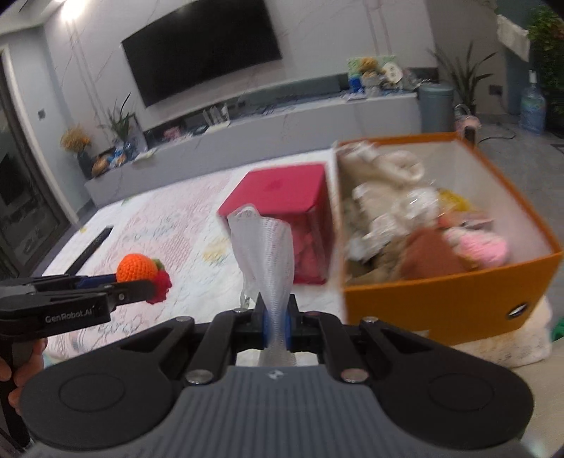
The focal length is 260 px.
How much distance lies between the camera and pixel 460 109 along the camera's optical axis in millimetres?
1327

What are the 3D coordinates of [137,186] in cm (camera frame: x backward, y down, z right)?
(-207.6, -44.5, -124.6)

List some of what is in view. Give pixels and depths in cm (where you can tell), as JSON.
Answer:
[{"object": "white cloth", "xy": [518, 338]}, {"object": "black remote", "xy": [92, 247], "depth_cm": 58.9}, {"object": "orange box", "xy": [455, 296], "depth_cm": 16.1}, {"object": "white foam net sleeve", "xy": [263, 254]}, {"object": "pink-lidded clear box", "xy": [282, 197]}]

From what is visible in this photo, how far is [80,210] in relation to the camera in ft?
7.293

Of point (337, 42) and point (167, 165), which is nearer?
point (337, 42)

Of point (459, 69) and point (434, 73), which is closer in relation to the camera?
point (459, 69)

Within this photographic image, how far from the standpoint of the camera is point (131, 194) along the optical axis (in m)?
2.136

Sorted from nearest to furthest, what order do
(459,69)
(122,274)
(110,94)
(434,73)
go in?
(122,274) < (459,69) < (434,73) < (110,94)

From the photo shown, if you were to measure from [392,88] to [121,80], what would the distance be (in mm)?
2157

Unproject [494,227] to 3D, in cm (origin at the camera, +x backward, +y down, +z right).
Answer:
(-25.6, -1.2, 27.5)

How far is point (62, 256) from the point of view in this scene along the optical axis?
63.8cm

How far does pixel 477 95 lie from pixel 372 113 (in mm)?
1034

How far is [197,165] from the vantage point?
6.254ft

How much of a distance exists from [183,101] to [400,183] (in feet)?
6.739

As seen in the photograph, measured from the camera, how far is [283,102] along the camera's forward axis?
5.901ft

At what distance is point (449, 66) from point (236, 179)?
6.175 feet

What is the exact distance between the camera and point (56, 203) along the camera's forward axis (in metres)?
1.989

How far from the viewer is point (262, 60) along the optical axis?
151.0 centimetres
